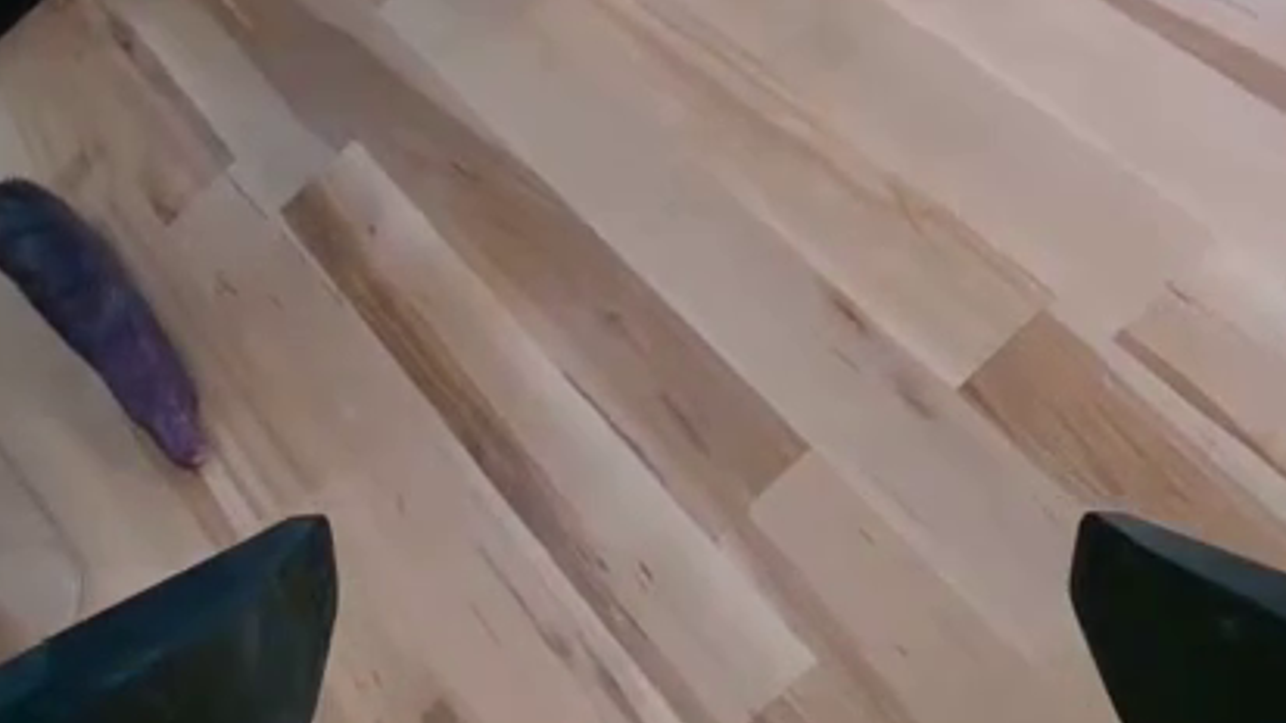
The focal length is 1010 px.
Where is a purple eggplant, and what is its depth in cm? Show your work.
Position in the image: (38, 241)
Endpoints: (71, 345), (136, 287)
Size in pixels = √((136 - 71)² + (345 - 287)²) = 87 px
Real size ≈ 3.4 cm
Distance from the camera = focal length · real size / size in pixels = 1010 · 3.4 / 87 = 39.5 cm
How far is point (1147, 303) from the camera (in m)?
0.309
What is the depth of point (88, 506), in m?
0.405
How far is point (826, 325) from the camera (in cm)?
33.7
